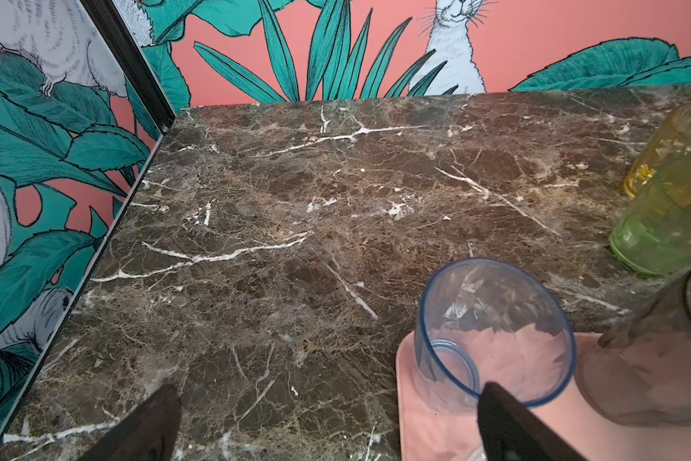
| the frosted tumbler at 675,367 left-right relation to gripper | Right |
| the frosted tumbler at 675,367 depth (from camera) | 18.2 cm |
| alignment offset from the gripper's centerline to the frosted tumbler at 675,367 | Right by 21.1 cm; down by 6.5 cm |
